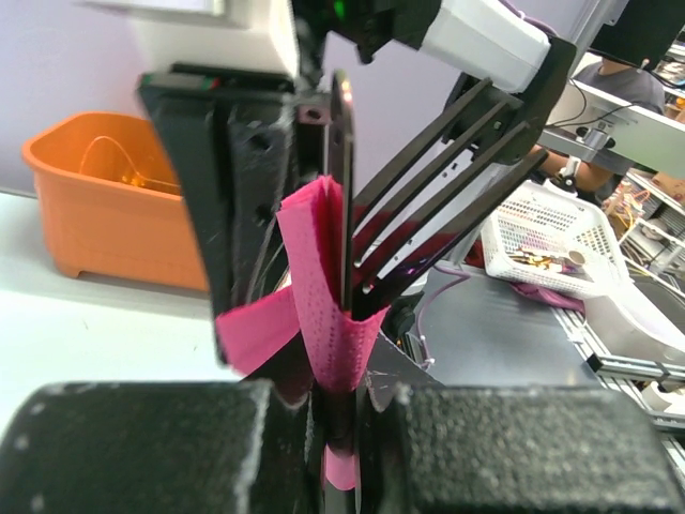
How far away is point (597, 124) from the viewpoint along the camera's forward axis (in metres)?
0.89

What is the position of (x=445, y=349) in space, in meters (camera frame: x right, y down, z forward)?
(0.169, 0.151, 0.708)

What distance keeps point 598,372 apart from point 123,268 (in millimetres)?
838

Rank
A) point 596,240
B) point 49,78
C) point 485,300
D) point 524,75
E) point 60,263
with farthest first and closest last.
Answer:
point 596,240 → point 485,300 → point 49,78 → point 60,263 → point 524,75

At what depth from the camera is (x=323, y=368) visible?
0.09m

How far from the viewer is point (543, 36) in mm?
374

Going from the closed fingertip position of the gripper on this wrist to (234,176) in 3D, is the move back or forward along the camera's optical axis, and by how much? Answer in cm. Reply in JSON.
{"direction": "forward", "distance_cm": 2.8}

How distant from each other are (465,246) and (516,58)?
591 millimetres

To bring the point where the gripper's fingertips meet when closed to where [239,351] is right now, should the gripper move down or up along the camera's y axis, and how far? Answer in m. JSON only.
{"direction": "down", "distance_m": 0.025}

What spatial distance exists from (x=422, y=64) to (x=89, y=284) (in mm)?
632

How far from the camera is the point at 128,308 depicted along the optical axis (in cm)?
57.4

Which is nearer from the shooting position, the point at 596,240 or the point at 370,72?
the point at 370,72

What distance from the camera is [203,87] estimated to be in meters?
0.16

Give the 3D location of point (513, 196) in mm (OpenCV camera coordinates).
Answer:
(445, -170, 1111)

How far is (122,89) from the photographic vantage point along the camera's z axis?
0.68m

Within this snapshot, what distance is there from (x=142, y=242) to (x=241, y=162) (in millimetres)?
445

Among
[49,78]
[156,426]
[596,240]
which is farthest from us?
[596,240]

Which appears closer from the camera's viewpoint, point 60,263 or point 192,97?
point 192,97

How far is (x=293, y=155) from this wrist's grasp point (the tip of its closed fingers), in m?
0.08

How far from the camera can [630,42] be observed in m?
0.78

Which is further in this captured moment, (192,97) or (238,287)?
(238,287)

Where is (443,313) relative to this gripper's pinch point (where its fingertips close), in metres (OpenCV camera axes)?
(0.186, 0.082, 0.640)

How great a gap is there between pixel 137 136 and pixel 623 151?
1.01 m

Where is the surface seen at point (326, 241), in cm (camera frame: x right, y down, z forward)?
(-0.4, -0.3, 7.8)

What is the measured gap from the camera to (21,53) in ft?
2.09

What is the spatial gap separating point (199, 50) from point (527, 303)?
899 millimetres

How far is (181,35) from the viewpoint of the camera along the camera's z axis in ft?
0.50
